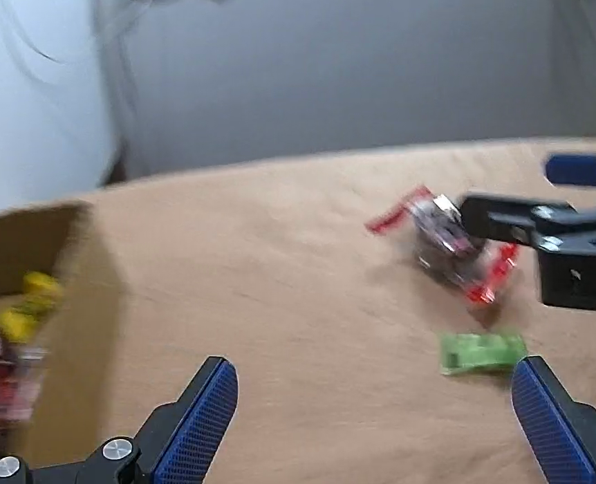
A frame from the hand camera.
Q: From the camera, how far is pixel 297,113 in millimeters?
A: 749mm
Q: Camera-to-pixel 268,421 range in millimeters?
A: 184mm
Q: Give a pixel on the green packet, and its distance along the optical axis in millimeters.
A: 480,352, 195mm
